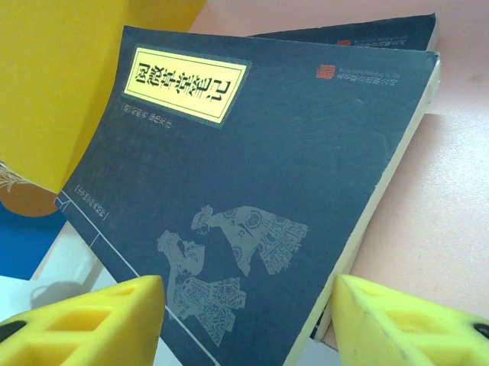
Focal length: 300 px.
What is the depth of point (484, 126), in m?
0.10
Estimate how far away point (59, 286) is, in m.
0.81
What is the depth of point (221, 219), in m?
0.12
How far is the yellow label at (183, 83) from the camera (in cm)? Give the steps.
True size ≈ 3.1 cm
Edges: (176, 110), (192, 56)
Size in the image = √((192 - 176)² + (110 - 56)²) = 56 px
Distance = focal length · true size / size in the image = 300 · 3.1 / 56 = 16.6 cm
